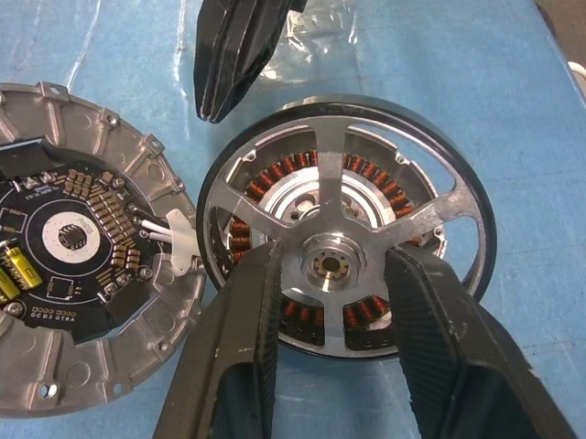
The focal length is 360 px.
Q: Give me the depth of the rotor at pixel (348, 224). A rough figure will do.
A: 93mm
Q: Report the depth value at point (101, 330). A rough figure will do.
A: 97mm
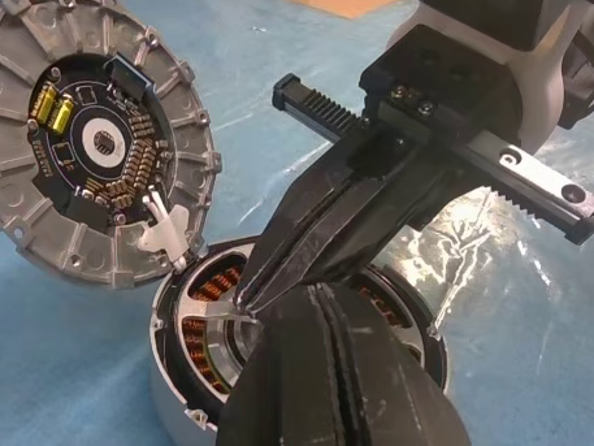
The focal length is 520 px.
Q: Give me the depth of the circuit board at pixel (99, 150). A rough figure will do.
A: 152mm
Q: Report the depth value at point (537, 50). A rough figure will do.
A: 149mm
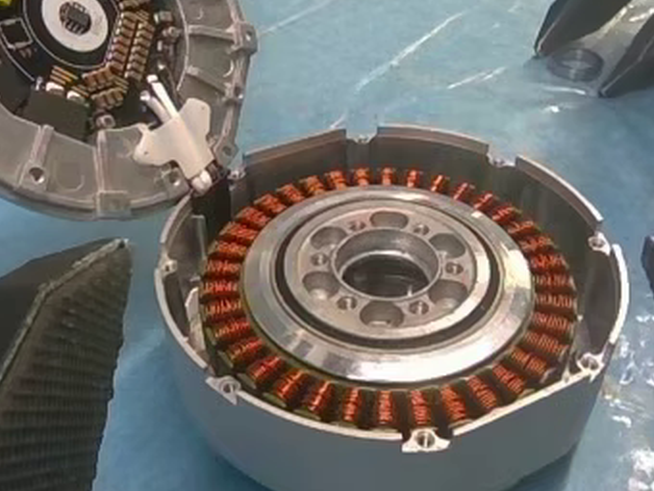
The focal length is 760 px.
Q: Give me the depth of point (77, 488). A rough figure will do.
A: 85mm
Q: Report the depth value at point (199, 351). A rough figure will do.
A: 148mm
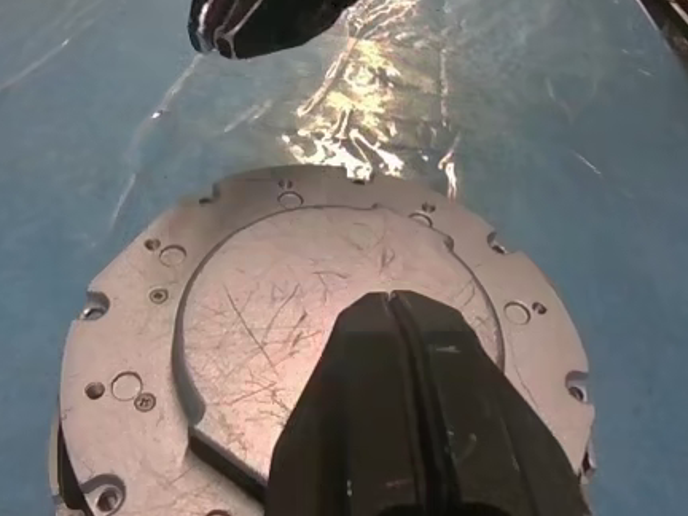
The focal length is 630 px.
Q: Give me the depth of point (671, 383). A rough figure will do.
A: 162mm
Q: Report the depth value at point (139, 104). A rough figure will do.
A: 221mm
